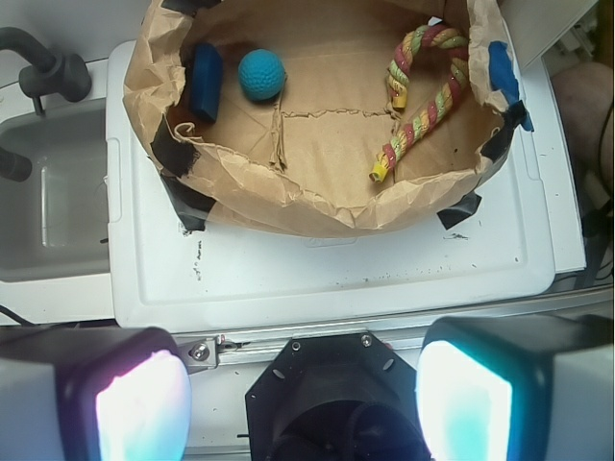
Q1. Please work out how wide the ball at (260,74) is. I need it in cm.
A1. 4.1 cm.

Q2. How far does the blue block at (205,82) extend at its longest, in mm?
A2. 70 mm.

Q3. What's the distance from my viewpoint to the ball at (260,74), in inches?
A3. 10.3 in.

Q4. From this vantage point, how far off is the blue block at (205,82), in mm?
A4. 270 mm.

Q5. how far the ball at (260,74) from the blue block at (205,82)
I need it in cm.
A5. 5.0 cm.

